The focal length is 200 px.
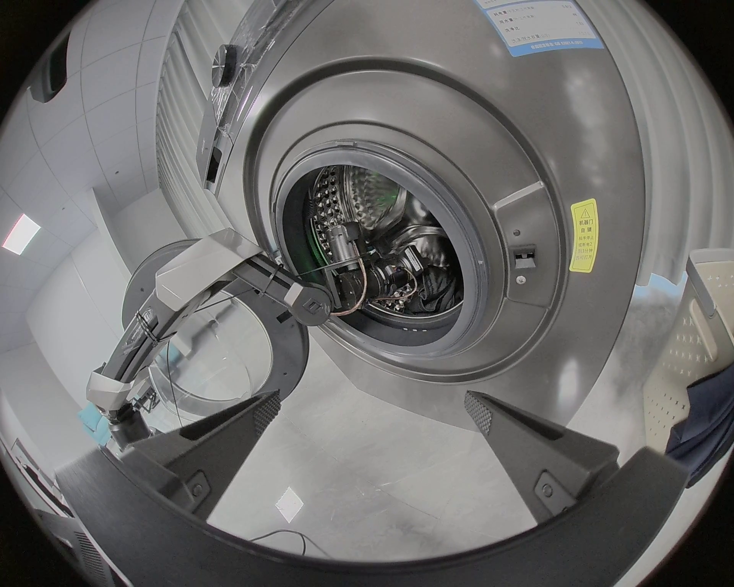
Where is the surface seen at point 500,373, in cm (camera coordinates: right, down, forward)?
(17.5, 10.7, 22.2)

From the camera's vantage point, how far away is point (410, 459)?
0.41 m

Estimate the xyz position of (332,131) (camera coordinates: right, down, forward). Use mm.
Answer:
(-33, -154, 155)

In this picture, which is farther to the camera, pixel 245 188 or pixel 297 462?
pixel 297 462

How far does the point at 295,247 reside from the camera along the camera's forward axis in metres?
0.34

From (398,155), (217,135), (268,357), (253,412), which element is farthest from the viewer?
(268,357)

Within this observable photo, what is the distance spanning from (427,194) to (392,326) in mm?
281

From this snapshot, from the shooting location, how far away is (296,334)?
0.41 m

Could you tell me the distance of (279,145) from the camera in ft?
0.64

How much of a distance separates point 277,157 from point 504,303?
0.31m

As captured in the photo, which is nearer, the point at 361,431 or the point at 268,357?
the point at 268,357

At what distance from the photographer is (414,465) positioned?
0.39 meters

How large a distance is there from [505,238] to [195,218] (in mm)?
3161

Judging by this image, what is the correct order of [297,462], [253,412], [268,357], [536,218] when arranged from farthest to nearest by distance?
[297,462]
[268,357]
[536,218]
[253,412]

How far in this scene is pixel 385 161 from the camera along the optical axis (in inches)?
5.76

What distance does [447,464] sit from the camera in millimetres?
362

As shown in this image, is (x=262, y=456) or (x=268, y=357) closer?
(x=268, y=357)

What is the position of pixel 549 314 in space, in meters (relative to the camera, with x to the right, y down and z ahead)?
(0.168, 0.020, 0.143)

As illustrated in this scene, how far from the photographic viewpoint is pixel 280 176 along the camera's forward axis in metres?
0.22

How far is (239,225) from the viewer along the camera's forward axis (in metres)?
0.37

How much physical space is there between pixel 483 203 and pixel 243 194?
34.8 cm

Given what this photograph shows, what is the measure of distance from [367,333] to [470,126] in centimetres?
34.6

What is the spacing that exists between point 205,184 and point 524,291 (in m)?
0.57
